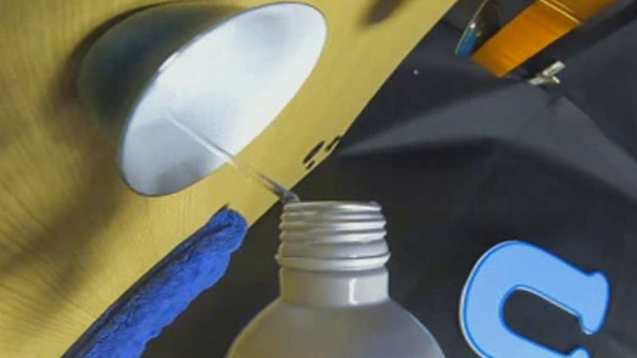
The actual distance between the spot at pixel (588, 325) and the spot at pixel (495, 342) is close to 18.9 cm.
From the viewpoint of this photo, the spot at pixel (588, 325) is 49.1 cm away.
The depth of the spot at pixel (498, 335) is 49.7 cm.
The spot at pixel (378, 339) and the spot at pixel (599, 68) differ in depth, and the closer of them is the spot at pixel (378, 339).
